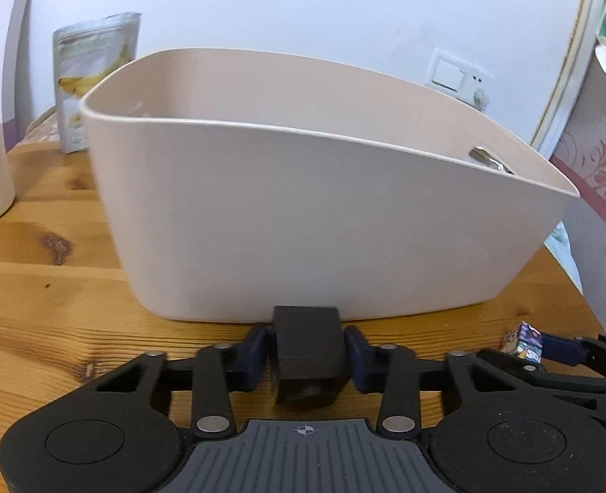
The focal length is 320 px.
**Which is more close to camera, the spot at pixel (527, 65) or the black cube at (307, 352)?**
the black cube at (307, 352)

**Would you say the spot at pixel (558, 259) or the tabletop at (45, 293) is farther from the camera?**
the spot at pixel (558, 259)

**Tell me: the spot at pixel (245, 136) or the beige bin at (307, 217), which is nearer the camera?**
the spot at pixel (245, 136)

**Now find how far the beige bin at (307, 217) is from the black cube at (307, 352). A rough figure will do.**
6 centimetres

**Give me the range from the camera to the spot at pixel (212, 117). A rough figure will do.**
26 centimetres

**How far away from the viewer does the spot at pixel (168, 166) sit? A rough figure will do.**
9 centimetres

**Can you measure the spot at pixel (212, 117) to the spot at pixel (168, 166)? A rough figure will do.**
20 centimetres

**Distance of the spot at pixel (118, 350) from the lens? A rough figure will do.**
14 centimetres

